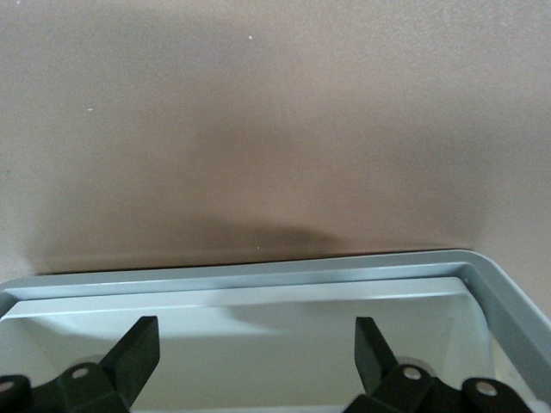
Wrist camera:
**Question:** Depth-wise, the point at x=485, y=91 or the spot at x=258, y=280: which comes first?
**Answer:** The point at x=485, y=91

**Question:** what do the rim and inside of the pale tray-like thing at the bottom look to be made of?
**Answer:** They look like smooth molded plastic.

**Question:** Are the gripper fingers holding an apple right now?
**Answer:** No, there's no apple between the fingers.

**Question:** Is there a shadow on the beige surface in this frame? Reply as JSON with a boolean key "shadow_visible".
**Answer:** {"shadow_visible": true}

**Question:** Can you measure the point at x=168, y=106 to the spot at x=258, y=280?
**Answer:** 9.7 cm

